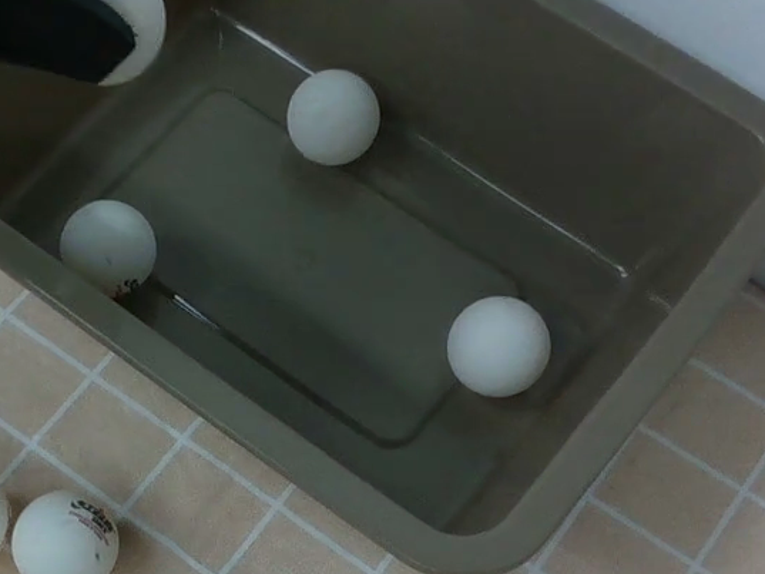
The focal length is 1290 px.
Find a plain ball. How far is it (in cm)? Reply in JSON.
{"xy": [334, 110], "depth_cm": 55.1}
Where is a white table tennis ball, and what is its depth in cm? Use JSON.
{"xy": [499, 345], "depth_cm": 51.1}
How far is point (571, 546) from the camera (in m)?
0.51
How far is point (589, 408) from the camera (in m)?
0.45
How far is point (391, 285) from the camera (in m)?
0.56
